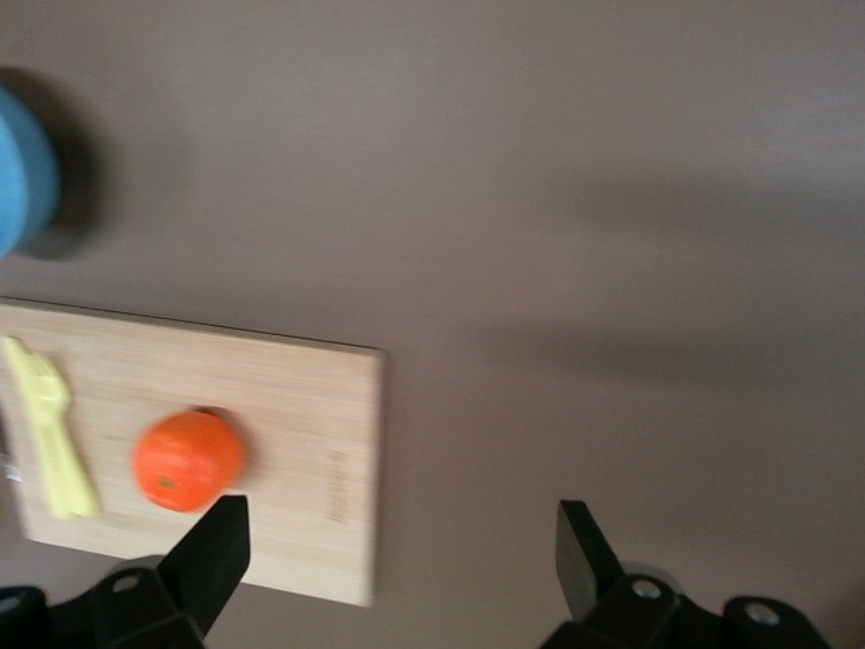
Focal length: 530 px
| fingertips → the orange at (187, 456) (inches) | 10.3 |
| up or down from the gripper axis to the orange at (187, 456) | down |
